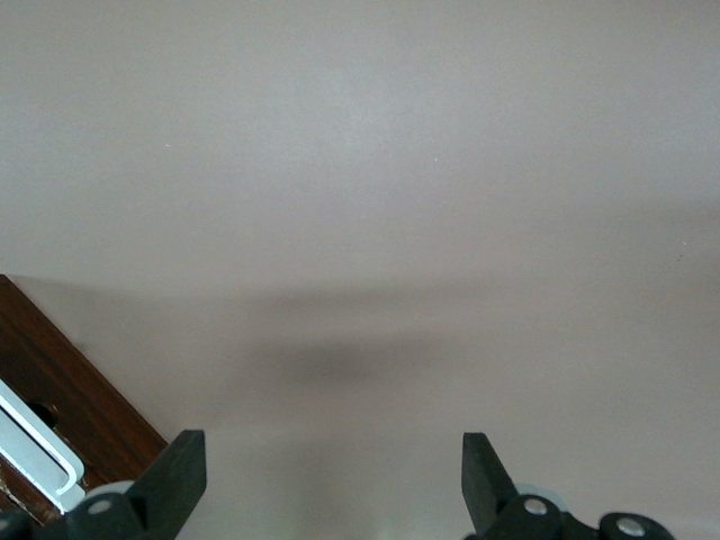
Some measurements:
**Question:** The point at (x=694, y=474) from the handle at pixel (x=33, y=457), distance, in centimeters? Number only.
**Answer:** 84.2

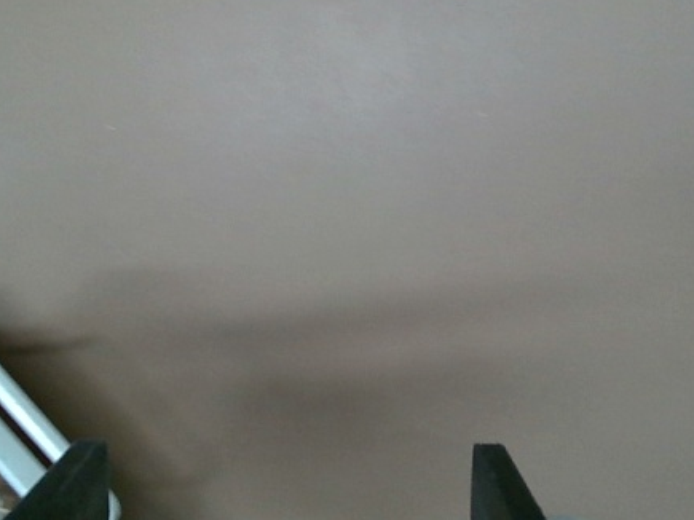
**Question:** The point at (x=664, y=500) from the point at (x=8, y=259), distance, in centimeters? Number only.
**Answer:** 62.7

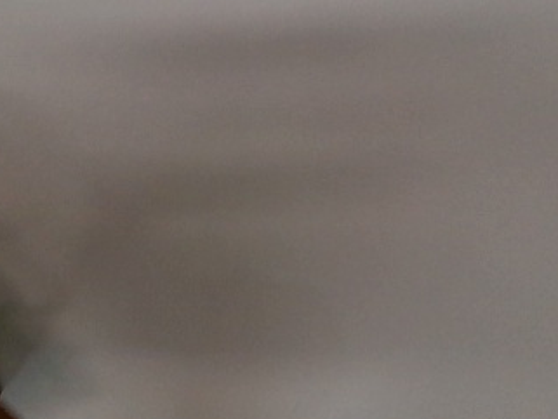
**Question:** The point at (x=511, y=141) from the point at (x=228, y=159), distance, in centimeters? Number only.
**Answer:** 21.1

